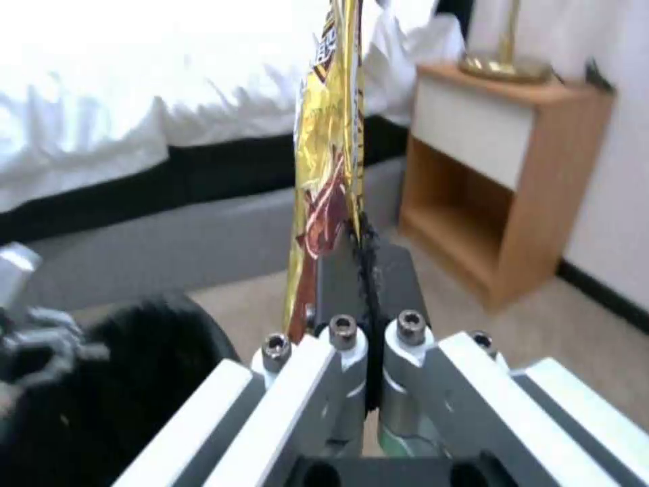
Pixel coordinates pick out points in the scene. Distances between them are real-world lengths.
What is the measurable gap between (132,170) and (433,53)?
3.080ft

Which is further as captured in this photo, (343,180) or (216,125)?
(216,125)

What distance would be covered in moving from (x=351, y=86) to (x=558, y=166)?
3.025ft

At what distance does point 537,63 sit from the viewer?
85.5 centimetres

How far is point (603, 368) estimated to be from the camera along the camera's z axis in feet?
2.528

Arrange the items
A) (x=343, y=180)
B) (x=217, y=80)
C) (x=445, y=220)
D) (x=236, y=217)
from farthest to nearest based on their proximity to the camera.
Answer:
(x=445, y=220), (x=236, y=217), (x=217, y=80), (x=343, y=180)

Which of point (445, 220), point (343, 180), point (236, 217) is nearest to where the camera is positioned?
point (343, 180)

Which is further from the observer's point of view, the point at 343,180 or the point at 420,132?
the point at 420,132

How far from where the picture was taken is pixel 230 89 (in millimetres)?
777

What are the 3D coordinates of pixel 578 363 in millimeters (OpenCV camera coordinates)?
(602, 213, 779)

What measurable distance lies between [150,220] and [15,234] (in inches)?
10.63

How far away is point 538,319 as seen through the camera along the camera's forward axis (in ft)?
2.890

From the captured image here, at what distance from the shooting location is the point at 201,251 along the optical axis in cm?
90.8

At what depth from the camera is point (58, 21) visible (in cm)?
60.5

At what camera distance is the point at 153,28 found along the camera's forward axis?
0.672 meters

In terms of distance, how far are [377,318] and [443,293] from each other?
0.915m

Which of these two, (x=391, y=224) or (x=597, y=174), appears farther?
(x=391, y=224)

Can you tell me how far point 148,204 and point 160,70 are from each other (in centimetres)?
26.7

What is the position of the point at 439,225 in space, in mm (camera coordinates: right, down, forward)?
(377, -47, 1087)

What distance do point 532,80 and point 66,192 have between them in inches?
43.54

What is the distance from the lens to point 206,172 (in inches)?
34.02

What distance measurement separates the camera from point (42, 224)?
0.747 metres

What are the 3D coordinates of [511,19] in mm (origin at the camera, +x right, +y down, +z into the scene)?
(505, -458, 890)
